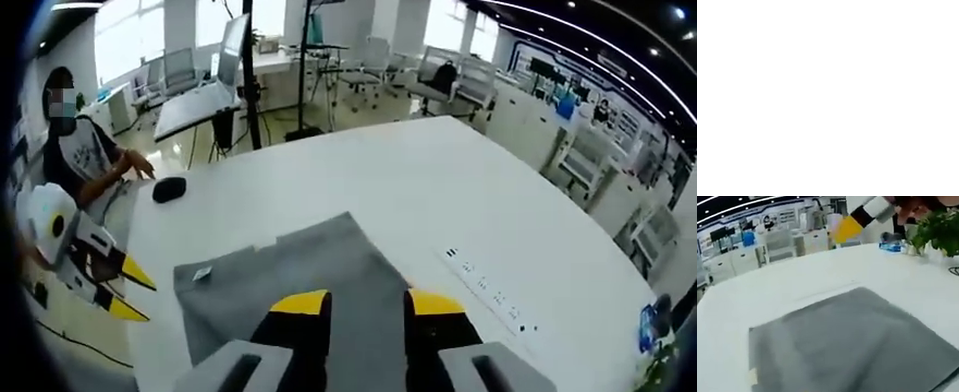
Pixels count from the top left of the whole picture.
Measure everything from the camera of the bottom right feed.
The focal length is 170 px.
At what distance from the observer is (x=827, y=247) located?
9.671ft

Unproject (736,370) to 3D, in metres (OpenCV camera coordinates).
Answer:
(-0.194, 0.145, 0.288)

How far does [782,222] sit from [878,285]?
5.97 metres

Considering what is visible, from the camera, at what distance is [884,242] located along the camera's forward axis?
1.05 meters

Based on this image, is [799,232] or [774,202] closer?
[799,232]

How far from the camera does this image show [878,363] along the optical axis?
0.869 ft

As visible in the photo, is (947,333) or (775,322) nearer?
(947,333)

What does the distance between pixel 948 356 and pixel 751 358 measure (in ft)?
1.29

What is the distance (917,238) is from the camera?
30.53 inches

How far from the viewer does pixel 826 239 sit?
2.90 m

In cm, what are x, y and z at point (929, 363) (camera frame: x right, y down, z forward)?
(17.2, 11.7, 23.7)

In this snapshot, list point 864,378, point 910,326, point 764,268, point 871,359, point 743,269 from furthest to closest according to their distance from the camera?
point 743,269 > point 764,268 > point 910,326 > point 871,359 > point 864,378

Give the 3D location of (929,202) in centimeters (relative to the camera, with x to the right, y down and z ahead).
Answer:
(15.3, -15.9, 21.2)

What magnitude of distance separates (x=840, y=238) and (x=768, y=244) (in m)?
2.68

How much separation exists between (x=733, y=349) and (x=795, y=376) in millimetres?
193

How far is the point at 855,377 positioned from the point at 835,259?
2.475 feet

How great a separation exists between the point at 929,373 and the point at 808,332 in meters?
0.26

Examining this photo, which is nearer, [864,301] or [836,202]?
[864,301]

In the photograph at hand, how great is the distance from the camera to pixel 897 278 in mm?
598

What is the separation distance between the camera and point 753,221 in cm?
538.7

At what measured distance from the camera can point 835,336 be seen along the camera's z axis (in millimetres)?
349

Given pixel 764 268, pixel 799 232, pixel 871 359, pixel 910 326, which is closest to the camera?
pixel 871 359

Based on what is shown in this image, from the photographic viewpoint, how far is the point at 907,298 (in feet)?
1.48
